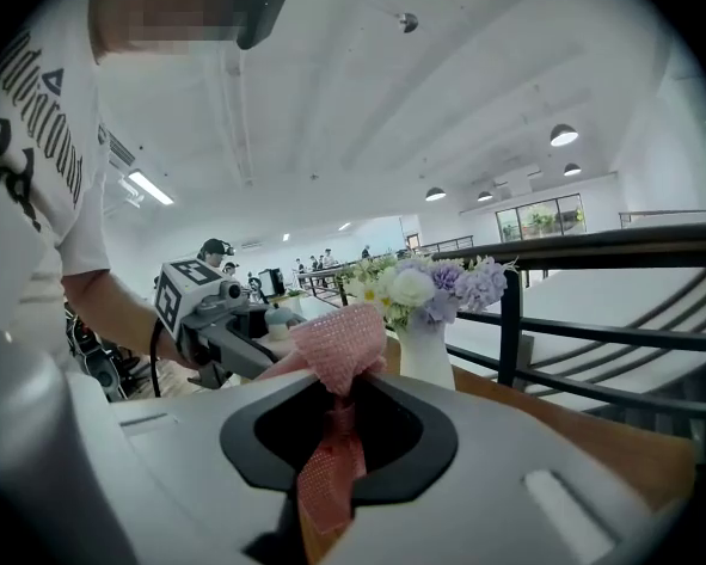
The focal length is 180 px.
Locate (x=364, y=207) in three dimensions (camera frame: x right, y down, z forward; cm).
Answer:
(35.4, -216.9, 498.3)

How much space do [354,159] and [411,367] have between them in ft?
16.28

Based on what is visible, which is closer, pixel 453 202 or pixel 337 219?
pixel 337 219

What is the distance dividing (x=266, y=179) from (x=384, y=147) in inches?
114.32

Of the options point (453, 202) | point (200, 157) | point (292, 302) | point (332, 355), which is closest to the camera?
point (332, 355)

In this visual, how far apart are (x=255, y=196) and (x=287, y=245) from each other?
6.123 feet

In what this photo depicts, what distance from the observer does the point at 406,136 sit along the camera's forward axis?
3374mm

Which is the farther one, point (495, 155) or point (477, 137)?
point (495, 155)

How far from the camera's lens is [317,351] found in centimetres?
9.6

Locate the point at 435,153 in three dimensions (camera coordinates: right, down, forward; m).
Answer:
(2.234, -3.436, 4.014)

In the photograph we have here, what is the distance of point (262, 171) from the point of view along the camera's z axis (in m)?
3.42

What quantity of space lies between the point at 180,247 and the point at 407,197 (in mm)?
6534

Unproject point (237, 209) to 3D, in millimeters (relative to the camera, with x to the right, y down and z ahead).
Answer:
(-2718, -1724, 3628)

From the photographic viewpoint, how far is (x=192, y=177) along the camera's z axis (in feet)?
8.27

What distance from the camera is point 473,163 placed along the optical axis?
4.35 metres

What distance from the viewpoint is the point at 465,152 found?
3906 mm

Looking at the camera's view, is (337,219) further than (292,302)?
Yes

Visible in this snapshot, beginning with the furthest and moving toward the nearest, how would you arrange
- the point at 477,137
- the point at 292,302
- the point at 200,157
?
the point at 477,137
the point at 200,157
the point at 292,302

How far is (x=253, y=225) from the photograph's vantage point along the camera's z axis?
391.3cm

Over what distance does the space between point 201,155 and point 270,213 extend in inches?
79.64

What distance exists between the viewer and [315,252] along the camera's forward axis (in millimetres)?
5700

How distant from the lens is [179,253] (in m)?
3.26

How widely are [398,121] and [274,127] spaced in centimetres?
238.8
